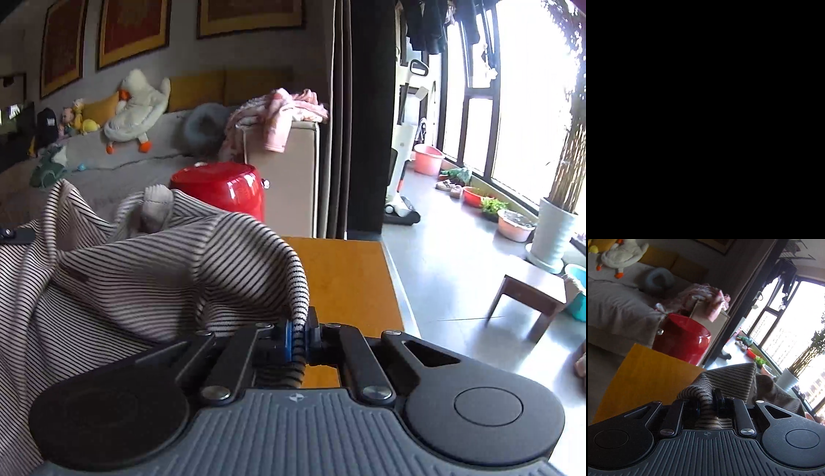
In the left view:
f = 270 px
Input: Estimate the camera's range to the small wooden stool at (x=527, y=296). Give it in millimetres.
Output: 791 mm
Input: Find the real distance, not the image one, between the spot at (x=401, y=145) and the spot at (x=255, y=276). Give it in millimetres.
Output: 1699 mm
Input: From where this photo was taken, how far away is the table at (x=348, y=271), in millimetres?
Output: 319 mm
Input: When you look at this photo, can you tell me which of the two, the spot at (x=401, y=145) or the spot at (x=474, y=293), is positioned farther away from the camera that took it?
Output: The spot at (x=401, y=145)
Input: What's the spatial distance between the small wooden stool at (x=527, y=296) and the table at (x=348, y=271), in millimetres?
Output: 1004 mm
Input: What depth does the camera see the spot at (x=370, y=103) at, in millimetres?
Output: 1169 mm
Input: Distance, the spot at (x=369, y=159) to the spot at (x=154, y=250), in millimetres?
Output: 1338 mm
